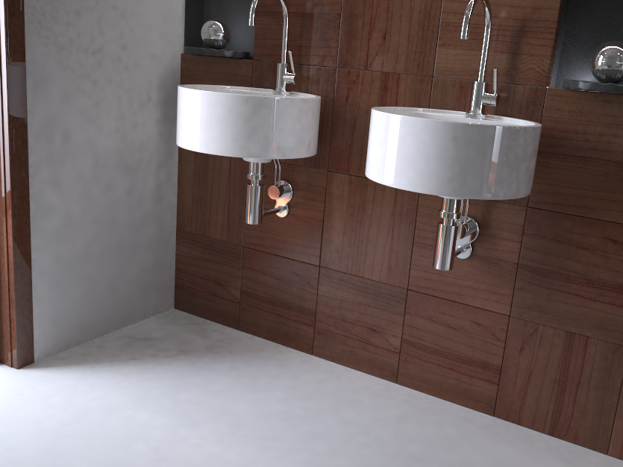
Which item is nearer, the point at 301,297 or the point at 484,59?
the point at 484,59

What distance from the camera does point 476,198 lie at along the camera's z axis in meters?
1.47

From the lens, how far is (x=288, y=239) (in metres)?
2.21

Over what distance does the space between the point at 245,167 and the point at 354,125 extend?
444mm

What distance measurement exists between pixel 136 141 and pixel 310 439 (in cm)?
114

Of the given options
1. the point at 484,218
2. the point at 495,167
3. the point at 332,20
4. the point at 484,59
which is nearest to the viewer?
the point at 495,167

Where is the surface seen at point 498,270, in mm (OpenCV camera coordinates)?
(525, 104, 1847)

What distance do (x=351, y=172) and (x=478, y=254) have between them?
1.52 feet

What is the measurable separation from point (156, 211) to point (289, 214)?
0.51 m

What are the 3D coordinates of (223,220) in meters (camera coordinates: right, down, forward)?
(-0.31, -0.05, 2.35)

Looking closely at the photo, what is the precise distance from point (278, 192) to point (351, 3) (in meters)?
0.62

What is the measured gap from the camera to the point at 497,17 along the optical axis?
5.66 feet

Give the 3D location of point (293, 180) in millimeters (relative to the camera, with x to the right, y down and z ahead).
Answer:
(-58, -172, 2160)

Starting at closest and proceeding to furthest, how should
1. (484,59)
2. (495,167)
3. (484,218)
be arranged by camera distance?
(495,167) < (484,59) < (484,218)

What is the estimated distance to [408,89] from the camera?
1894 mm

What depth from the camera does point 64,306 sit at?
2.12 m

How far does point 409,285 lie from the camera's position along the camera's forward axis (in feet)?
6.58

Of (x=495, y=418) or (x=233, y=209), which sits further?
(x=233, y=209)

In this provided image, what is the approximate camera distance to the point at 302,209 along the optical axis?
2160mm

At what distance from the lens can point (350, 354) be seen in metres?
2.17

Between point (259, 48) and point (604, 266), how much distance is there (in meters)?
1.24

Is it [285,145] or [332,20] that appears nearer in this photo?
[285,145]

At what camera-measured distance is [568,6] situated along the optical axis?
5.69 ft
